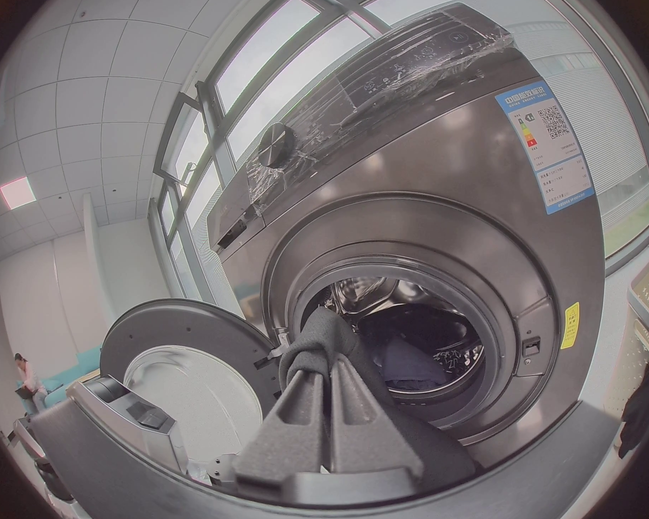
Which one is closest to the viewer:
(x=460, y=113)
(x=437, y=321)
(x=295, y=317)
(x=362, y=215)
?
(x=460, y=113)

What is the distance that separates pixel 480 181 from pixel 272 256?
0.272 metres

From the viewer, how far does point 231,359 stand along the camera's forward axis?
289mm

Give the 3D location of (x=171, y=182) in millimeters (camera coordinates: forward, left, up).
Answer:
(2243, 2400, 1200)

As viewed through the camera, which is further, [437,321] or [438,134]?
[437,321]

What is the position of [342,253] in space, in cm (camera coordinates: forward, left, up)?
(22.3, -2.2, 0.8)

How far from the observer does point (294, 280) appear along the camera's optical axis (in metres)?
0.283

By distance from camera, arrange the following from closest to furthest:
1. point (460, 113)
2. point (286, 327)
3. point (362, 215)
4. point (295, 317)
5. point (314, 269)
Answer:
point (460, 113), point (362, 215), point (314, 269), point (295, 317), point (286, 327)

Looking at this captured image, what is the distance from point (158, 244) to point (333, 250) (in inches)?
151.33

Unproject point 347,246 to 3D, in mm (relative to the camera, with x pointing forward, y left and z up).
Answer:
(217, -28, 15)

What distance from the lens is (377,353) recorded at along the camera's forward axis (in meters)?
0.498

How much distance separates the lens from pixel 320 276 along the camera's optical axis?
24.4 centimetres

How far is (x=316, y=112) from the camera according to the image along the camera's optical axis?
173 millimetres

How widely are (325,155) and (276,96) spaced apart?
4.618 feet

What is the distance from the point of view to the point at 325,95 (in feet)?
0.534

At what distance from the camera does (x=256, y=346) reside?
0.308m

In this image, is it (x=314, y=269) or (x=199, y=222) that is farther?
(x=199, y=222)

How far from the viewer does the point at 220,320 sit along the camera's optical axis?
29.5 centimetres

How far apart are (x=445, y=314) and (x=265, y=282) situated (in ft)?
1.499

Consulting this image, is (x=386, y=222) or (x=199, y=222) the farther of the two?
(x=199, y=222)

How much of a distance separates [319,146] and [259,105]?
1.517 meters

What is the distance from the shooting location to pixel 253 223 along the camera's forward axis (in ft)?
0.917

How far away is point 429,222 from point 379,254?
62 millimetres
